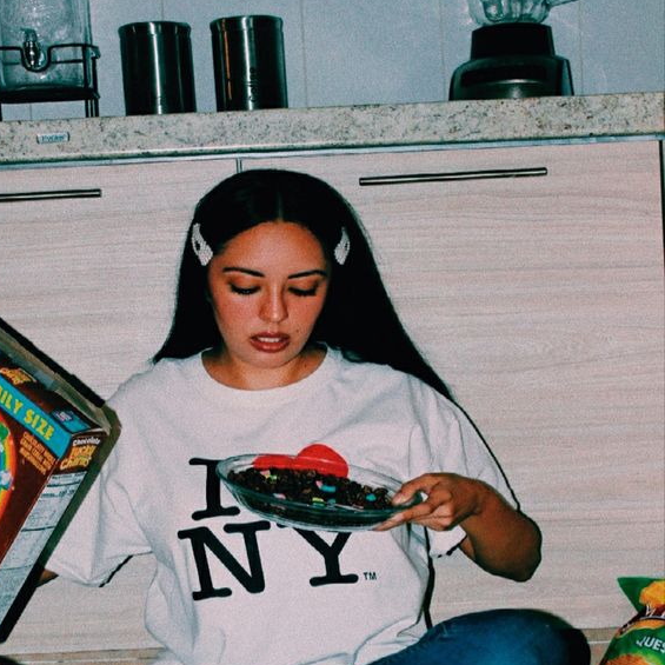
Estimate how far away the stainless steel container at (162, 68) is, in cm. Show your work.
Endpoints: (157, 21), (157, 115)
Real size ≈ 12.8 cm
Apparent size = 115 − 21 = 94 px
Focal length ≈ 1370 px
Depth = focal length × real size / apparent size = 1370 × 12.8 / 94 = 186.6 cm
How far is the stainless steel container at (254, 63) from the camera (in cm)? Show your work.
Endpoints: (249, 14), (249, 111)
Real size ≈ 13.3 cm
Apparent size = 111 − 14 = 97 px
Depth = focal length × real size / apparent size = 1370 × 13.3 / 97 = 187.8 cm
